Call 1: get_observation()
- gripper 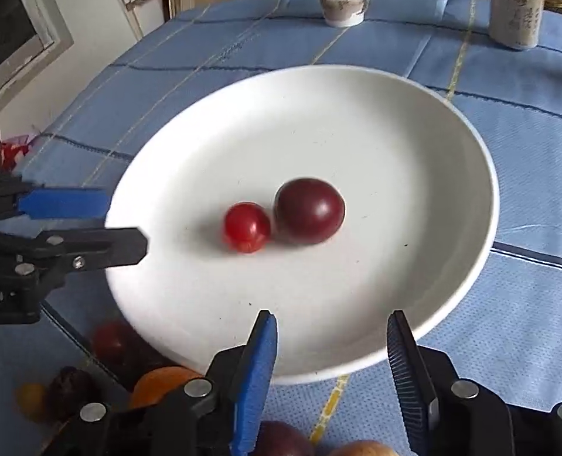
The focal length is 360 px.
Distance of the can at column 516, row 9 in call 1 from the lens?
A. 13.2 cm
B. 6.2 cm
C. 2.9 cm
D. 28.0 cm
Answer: D
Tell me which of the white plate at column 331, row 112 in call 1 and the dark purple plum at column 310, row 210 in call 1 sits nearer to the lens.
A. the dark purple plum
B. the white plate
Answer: A
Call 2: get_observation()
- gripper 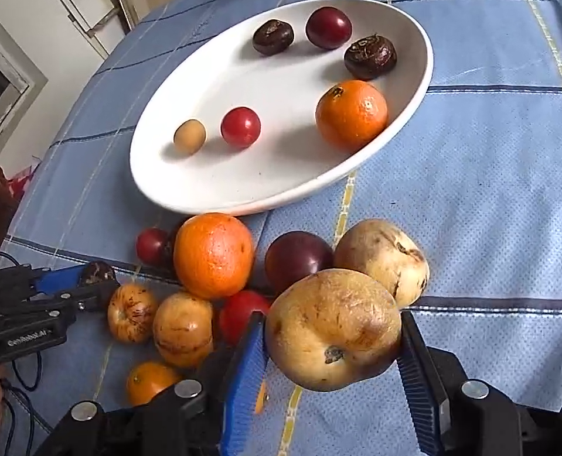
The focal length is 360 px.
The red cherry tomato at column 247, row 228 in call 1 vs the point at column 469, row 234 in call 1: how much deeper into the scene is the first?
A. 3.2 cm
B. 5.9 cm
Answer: A
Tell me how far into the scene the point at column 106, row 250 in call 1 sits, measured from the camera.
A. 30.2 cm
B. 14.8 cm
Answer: B
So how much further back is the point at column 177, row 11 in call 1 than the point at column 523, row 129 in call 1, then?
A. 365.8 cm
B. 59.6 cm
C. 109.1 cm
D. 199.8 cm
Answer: C
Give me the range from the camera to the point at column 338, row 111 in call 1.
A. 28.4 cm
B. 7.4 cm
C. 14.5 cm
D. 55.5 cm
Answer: A
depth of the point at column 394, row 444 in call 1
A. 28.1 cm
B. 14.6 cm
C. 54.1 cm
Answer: B
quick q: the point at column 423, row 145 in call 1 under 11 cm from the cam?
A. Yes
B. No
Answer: B
